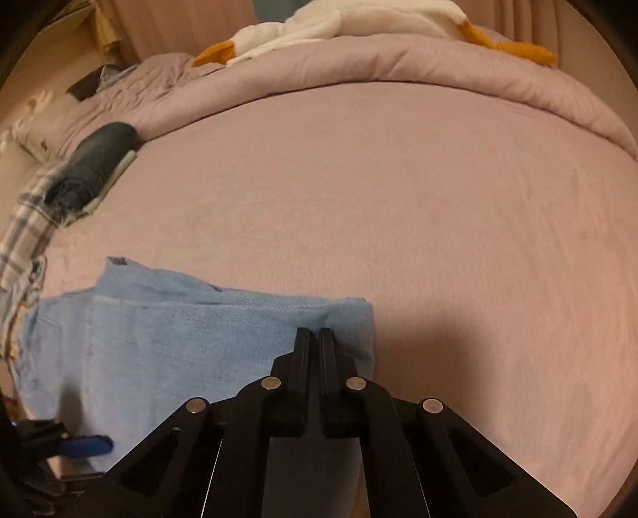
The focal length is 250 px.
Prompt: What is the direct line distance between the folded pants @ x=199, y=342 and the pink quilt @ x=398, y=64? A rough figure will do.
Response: Looks like 38cm.

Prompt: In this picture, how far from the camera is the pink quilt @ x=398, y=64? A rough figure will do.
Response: Around 23cm.

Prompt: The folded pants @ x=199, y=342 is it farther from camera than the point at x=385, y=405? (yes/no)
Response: Yes.

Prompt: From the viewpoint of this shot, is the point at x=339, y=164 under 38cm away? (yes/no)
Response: Yes.

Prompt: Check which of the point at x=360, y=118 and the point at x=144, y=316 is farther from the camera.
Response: That's the point at x=360, y=118.

